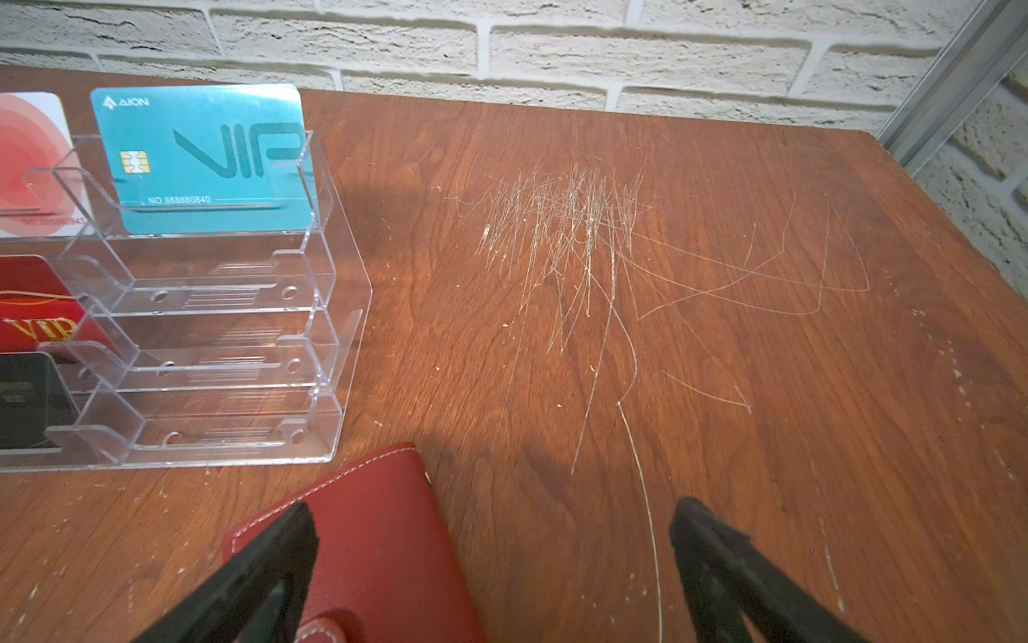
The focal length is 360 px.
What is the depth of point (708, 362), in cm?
20.4
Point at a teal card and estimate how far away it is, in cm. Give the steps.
Position in the image: (205, 148)
Opposite edges: (108, 162), (310, 156)
Size in pixels = √((310 − 108)² + (162 − 156)²) = 202 px
Actual size ≈ 8.9 cm
Distance = focal length × actual size / size in pixels = 360 × 8.9 / 202 = 15.9 cm
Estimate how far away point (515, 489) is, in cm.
16.6
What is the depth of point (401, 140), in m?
0.35
